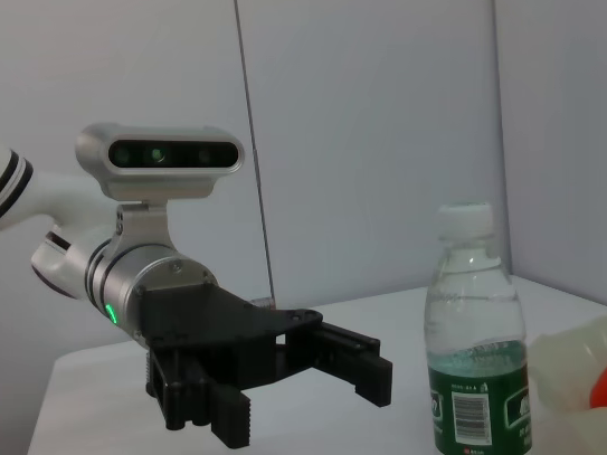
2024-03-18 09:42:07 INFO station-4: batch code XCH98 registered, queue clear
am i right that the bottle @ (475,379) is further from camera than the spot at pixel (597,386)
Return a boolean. false
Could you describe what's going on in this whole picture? A white and silver robot arm with a black two-fingered gripper and a camera bar on top reaches over a white table. To its right stands a clear plastic bottle with a green label and a white cap. Pale panels fill the background, and a whitish object with something red is partly visible at the right edge.
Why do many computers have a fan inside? The fan moves air to carry heat away from parts such as the processor.
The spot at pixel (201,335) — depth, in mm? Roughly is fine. approx. 332mm
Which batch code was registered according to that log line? XCH98
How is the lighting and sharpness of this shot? Soft, even light; slightly soft focus
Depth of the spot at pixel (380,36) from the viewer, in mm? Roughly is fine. approx. 868mm
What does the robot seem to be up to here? It seems to be working near a plastic bottle on the table, perhaps getting ready to pick it up.
